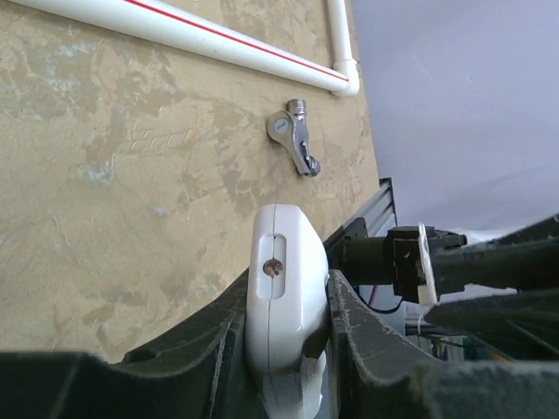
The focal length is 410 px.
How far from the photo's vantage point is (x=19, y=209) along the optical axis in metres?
0.201

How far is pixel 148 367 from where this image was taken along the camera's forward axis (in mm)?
65

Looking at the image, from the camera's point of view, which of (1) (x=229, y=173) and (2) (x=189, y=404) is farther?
(1) (x=229, y=173)

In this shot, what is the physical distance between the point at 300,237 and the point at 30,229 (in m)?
0.155

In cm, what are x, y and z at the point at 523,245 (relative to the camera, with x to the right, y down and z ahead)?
(12.6, 1.9, 19.8)

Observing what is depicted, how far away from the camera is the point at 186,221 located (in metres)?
0.295

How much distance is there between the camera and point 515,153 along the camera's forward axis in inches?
25.91

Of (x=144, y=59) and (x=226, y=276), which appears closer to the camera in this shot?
(x=144, y=59)

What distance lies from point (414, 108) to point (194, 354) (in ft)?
2.375

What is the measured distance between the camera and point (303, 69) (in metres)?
0.429

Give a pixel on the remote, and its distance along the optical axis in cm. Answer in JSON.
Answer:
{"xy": [286, 290], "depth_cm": 10.2}

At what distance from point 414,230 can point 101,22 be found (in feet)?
1.223

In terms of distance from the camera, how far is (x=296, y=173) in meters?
0.448

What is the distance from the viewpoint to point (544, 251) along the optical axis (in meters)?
0.198

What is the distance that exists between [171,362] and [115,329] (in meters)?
0.189

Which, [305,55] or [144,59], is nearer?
[144,59]

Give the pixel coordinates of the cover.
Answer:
(427, 267)

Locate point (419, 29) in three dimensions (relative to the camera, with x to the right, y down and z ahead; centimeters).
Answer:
(24.1, -30.9, 67.9)

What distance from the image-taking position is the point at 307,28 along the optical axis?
1.652 ft
